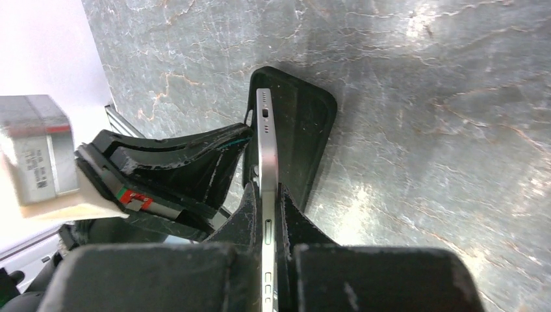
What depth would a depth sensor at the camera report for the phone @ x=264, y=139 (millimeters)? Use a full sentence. The range from the camera to the phone @ x=264, y=139 is 118 mm.
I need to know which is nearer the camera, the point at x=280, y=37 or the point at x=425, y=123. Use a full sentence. Looking at the point at x=280, y=37 and the point at x=425, y=123, the camera sits closer to the point at x=425, y=123.
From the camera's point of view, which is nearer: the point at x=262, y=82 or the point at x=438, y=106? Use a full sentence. Comparing how far the point at x=262, y=82 and the point at x=438, y=106 are from the camera, the nearer is the point at x=438, y=106.
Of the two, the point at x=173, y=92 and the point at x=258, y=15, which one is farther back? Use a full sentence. Between the point at x=173, y=92 and the point at x=258, y=15, the greater distance from the camera belongs to the point at x=173, y=92.
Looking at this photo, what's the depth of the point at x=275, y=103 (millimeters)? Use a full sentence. The depth of the point at x=275, y=103 is 240 mm.
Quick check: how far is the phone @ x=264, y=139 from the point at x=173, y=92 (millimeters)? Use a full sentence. The 3D distance between the phone @ x=264, y=139 and the point at x=173, y=92 comes to 309 mm.
